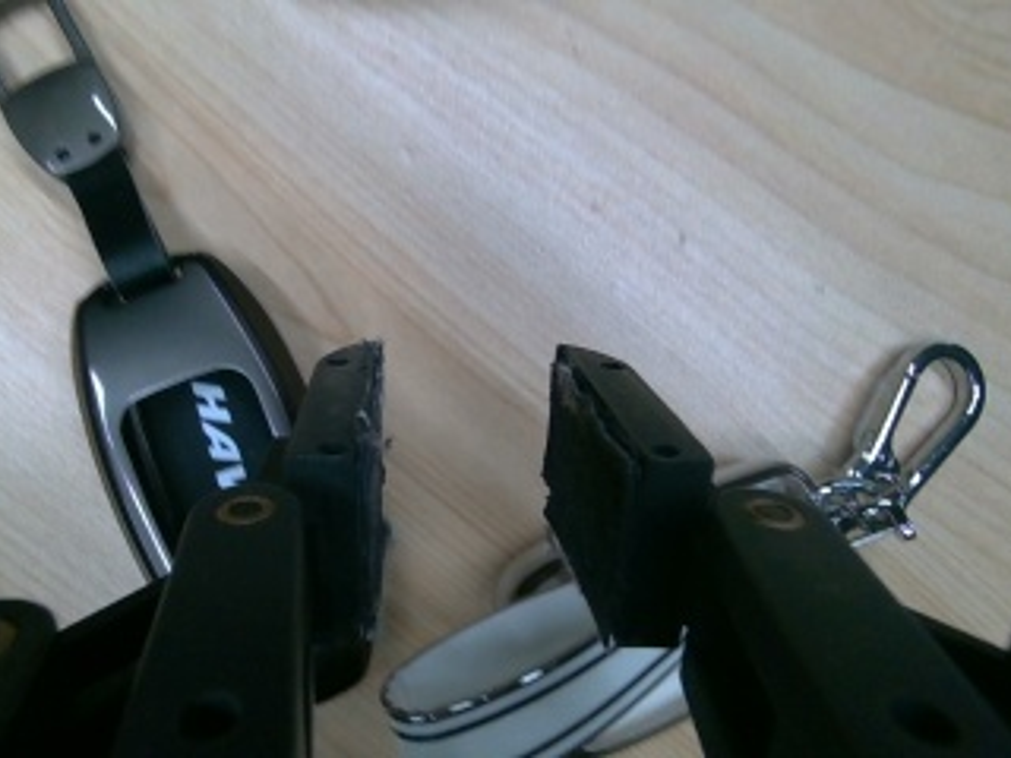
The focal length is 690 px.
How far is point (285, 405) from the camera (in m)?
0.13
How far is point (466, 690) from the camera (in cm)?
10.4
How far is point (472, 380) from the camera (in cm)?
14.4
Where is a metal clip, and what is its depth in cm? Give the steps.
Pixel: (864, 497)
Edges: (861, 418), (940, 465)
Size in the image = √((940 − 861)² + (465 − 418)²) = 92 px
True size ≈ 1.9 cm
Depth = focal length × true size ÷ size in the image = 690 × 1.9 ÷ 92 = 14.2 cm
